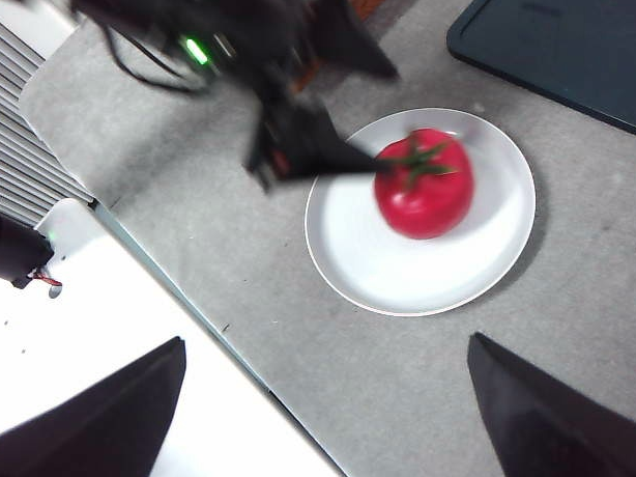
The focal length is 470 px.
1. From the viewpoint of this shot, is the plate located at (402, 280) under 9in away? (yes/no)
No.
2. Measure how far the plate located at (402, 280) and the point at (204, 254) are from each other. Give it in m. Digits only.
0.201
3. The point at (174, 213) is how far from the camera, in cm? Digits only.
49.7
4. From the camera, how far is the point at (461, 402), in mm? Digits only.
326
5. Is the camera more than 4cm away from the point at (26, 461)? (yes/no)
Yes.
